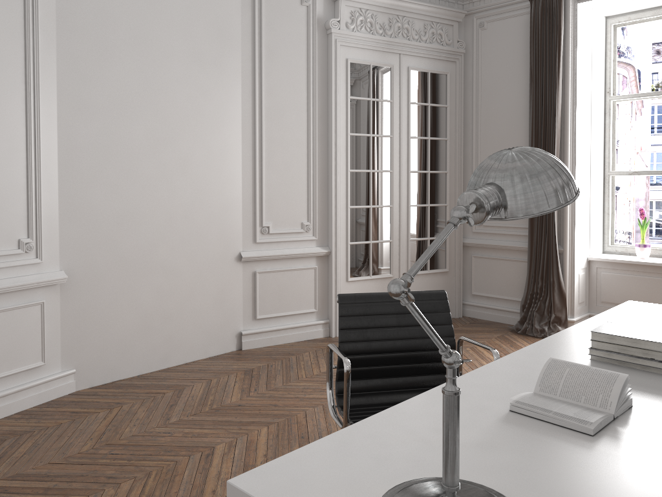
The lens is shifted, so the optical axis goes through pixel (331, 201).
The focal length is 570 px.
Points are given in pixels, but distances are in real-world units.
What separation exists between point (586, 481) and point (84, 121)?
141 inches

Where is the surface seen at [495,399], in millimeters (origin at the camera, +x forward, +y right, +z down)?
(1651, 475, 570)

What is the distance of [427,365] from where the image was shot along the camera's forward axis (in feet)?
7.71

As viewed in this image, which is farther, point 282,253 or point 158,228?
point 282,253

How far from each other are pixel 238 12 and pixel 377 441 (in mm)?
4043

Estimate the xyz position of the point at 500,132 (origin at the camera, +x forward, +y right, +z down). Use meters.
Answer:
(5.70, 1.69, -0.69)

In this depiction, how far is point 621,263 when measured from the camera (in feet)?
17.3

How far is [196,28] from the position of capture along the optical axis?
4.42 metres

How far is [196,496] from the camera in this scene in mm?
2517

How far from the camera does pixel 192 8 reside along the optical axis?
440cm

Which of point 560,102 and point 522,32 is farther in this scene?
point 522,32

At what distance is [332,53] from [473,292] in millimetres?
2819

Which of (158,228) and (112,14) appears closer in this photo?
(112,14)

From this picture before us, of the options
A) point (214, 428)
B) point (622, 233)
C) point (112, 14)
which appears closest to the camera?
point (214, 428)

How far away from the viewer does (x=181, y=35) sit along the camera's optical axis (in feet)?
14.2

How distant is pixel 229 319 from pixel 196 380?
0.74 meters

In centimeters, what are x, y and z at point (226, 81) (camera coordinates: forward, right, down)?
(463, -85, -98)

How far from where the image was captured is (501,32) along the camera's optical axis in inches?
223

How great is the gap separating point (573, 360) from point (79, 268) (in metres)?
3.10

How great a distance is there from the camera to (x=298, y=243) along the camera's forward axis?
5045 millimetres

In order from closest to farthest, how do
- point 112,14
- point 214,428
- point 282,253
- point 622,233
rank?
1. point 214,428
2. point 112,14
3. point 282,253
4. point 622,233

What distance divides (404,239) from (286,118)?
5.45 feet

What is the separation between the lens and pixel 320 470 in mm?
1240
